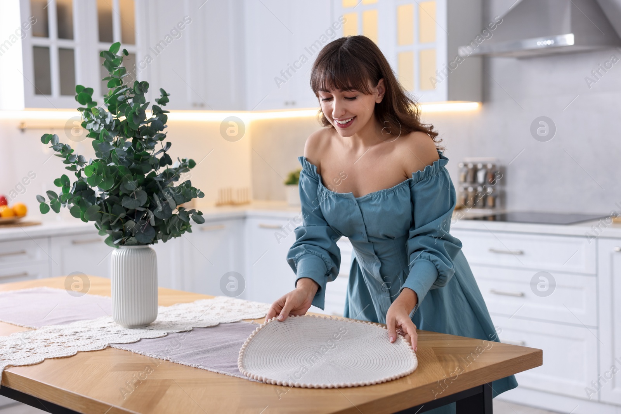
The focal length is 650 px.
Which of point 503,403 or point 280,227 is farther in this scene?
point 280,227

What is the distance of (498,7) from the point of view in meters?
3.61

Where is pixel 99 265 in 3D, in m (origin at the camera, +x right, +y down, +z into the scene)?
(-1.14, 0.31, 3.51)

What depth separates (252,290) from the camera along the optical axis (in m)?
4.25

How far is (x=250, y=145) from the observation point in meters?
4.91

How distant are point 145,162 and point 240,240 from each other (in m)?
2.79

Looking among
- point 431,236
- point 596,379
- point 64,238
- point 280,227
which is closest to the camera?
point 431,236

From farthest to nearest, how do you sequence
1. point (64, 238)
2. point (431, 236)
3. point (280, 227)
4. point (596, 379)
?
point (280, 227) > point (64, 238) > point (596, 379) > point (431, 236)

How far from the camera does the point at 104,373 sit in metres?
1.13

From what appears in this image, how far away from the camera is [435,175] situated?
1486mm

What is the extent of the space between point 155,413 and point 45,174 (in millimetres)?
3192

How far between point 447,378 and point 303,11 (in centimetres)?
338

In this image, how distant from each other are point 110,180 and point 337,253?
54 centimetres

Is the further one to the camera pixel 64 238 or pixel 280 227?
pixel 280 227

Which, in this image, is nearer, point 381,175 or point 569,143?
point 381,175

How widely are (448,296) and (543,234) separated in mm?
1456

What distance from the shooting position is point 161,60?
402 centimetres

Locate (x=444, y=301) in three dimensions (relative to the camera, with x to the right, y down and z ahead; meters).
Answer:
(0.33, 0.23, 1.58)

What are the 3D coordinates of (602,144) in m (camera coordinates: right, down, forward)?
(1.45, -0.31, 3.22)

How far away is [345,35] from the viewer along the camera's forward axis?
3924mm

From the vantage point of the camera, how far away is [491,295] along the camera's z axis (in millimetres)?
3064

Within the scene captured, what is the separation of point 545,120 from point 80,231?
250 centimetres

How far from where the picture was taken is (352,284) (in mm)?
1801
